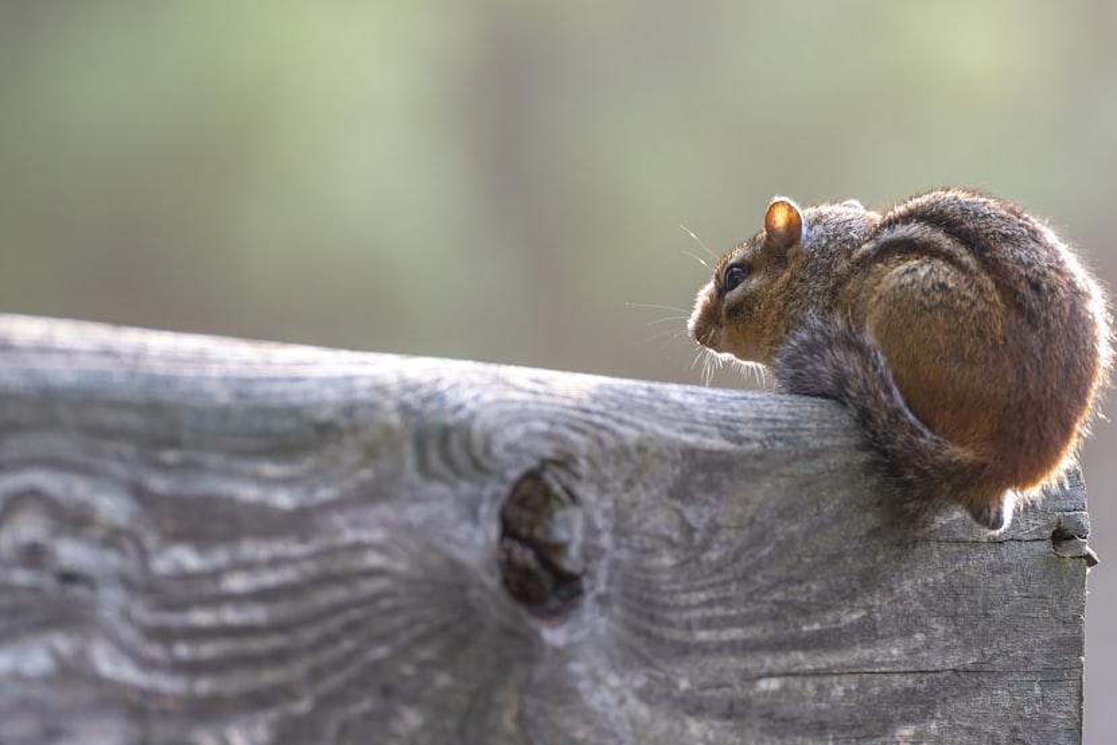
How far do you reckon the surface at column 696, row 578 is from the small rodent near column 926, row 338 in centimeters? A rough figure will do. Straight line: 18 cm.
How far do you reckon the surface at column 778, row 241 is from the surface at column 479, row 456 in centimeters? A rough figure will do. Straight line: 42 cm.
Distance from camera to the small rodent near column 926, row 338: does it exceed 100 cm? No.
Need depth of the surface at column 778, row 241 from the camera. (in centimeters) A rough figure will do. Roughly 85 cm.
